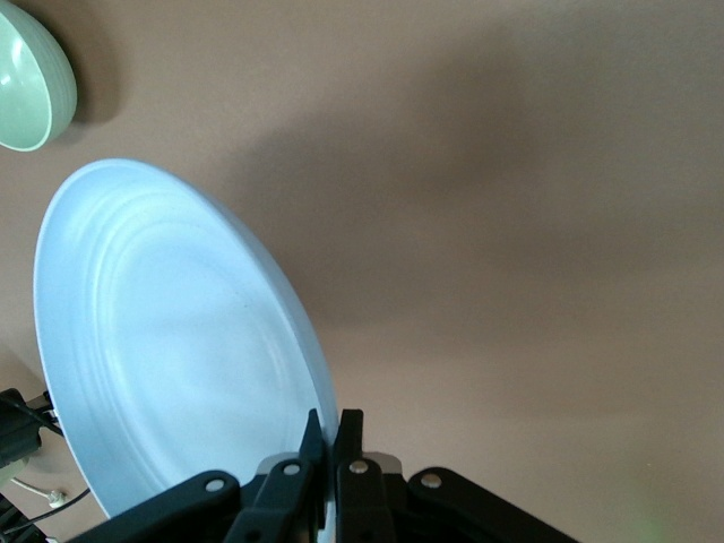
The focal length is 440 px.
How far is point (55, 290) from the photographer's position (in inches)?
8.76

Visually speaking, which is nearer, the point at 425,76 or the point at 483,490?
the point at 483,490

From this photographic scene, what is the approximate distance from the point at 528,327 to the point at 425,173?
0.169 m

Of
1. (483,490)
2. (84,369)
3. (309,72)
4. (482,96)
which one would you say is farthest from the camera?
(309,72)

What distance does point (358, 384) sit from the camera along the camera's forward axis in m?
0.502

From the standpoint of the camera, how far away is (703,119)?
0.917 feet

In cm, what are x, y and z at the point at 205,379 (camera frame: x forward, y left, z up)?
(21.8, 8.0, -5.3)

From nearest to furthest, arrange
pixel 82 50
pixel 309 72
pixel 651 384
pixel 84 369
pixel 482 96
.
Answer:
pixel 84 369 → pixel 482 96 → pixel 309 72 → pixel 651 384 → pixel 82 50

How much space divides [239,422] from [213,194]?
0.293 m

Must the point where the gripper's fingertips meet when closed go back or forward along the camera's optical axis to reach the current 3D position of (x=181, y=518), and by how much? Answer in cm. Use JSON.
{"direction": "back", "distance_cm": 6.7}

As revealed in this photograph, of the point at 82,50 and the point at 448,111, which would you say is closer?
the point at 448,111

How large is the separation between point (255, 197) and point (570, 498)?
0.470 metres

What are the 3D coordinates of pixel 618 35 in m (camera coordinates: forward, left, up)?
(0.274, -0.160, 0.150)

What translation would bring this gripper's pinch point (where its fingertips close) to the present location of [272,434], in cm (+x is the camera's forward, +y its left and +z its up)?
(4.0, 3.3, -1.6)

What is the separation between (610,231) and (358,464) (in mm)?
297

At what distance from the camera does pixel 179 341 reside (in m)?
0.218

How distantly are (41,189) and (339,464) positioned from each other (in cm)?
58.8

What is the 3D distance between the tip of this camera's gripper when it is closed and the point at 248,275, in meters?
0.072

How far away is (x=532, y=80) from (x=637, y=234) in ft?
0.456

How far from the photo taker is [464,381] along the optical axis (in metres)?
0.454

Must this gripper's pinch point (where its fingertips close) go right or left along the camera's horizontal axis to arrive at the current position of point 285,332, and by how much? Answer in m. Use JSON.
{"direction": "left", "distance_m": 0.022}

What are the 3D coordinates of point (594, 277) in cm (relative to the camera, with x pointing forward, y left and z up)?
(35.4, -18.7, -0.4)

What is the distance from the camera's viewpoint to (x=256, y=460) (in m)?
0.211

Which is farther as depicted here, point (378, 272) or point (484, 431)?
point (484, 431)

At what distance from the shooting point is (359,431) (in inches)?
5.57

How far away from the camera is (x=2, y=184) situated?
0.555m

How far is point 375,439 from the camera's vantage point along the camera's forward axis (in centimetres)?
53.9
